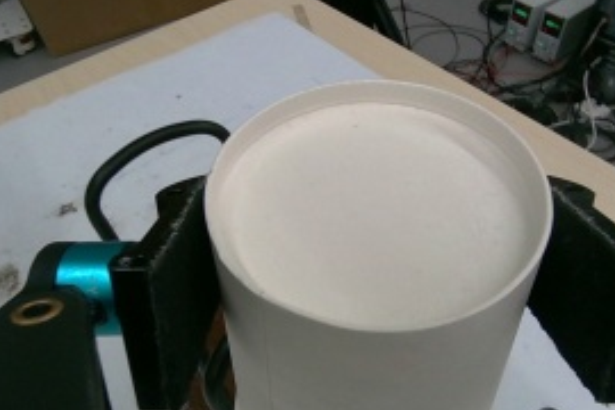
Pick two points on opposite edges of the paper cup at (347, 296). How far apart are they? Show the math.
Physical span ≈ 5.0 cm
Endpoints: (224, 296), (525, 296)
Apparent span = 525 - 224 = 301 px
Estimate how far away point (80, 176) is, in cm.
38.4
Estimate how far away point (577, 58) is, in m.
1.432
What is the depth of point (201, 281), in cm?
9.3
